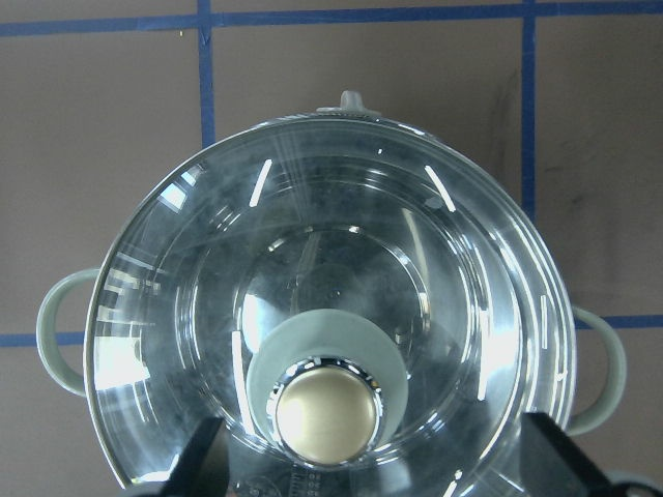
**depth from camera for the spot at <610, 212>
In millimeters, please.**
363 millimeters

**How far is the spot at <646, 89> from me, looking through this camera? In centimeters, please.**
35.6 centimeters

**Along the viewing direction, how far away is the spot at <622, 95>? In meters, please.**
0.356 meters

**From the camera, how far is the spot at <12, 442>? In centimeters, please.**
37.9 centimeters

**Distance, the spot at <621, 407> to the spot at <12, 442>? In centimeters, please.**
48.3 centimeters

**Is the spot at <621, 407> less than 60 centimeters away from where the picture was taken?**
Yep

